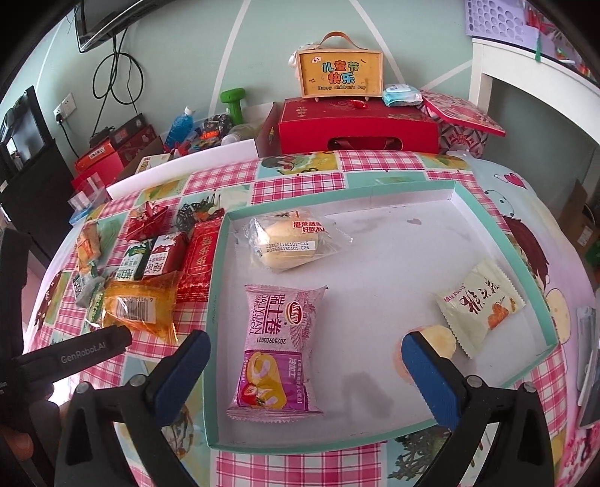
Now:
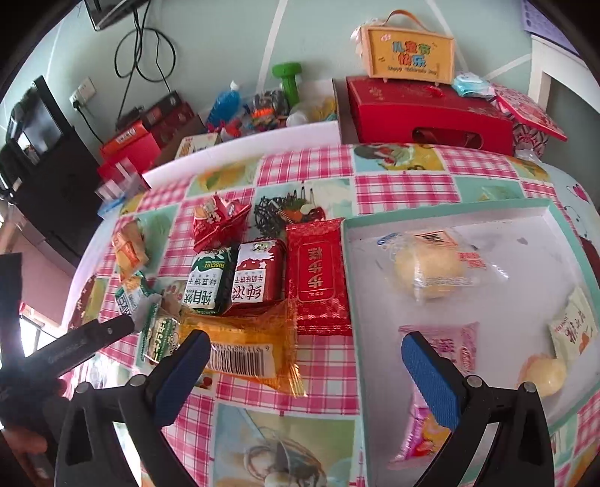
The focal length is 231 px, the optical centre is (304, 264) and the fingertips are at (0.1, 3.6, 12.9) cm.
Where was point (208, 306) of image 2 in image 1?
[129, 279]
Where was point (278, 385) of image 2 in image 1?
[160, 334]
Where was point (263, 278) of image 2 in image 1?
[165, 257]
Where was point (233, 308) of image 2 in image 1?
[143, 279]
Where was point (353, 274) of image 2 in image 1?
[220, 250]
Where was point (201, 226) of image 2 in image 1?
[133, 222]
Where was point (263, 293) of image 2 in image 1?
[163, 267]
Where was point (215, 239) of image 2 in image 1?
[141, 232]
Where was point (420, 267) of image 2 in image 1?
[265, 238]
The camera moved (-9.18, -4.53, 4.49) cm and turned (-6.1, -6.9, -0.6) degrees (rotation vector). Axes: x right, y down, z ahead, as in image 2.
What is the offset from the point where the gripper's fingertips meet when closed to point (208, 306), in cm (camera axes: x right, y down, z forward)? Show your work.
In image 1: (129, 279)
Lens distortion: noticeable, but triangulation still works here
Without the rotation = (129, 279) rotated by (6.1, 6.9, 0.6) degrees = (169, 253)
Disparity in y = 253 − 306 = -53 px
Pixels from centre = 253 − 264 = -11 px
Depth = (focal length × move down − pixels from centre × move ahead) / disparity = (231 × (-4.53) − (-11) × 4.49) / (-53) = (-1046.43 − (-49.39)) / (-53) = -997.04 / (-53) = 18.8 cm
Right of the camera ≈ -8.4 cm
Down from the camera ≈ 3.7 cm
From the fingertips = (right, down, depth) − fingertips = (-8.4, 3.7, 18.8) − (0.1, 3.6, 12.9) = (-8.5, 0.1, 5.9) cm
Would closing now pinch that exact spot? no
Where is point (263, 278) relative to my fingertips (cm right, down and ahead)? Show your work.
In image 1: (165, 257)
Lens distortion: too large to triangulate
Depth by eye ≈ 19.5 cm
Right of the camera = (x − centre x) × depth / focal length = (263 − 304) × 19.5 / 231 = -3.5 cm
Down from the camera = (y − centre y) × depth / focal length = (278 − 264) × 19.5 / 231 = 1.2 cm
From the fingertips = (right, down, depth) − fingertips = (-3.5, 1.2, 19.5) − (0.1, 3.6, 12.9) = (-3.6, -2.4, 6.6) cm
Would closing now pinch that exact spot? no
